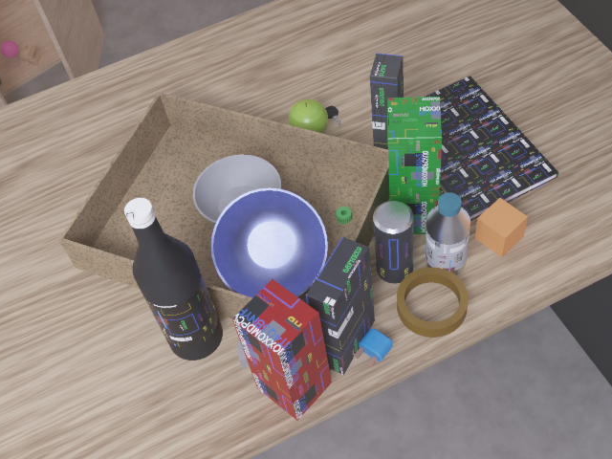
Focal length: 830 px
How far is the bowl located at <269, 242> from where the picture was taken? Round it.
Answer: Estimated at 1.20 m.
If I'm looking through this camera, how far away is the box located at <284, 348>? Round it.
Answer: I'd estimate 0.92 m.
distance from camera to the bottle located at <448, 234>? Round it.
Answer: Approximately 1.09 m.
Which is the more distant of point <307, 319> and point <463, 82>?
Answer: The farther one is point <463, 82>.
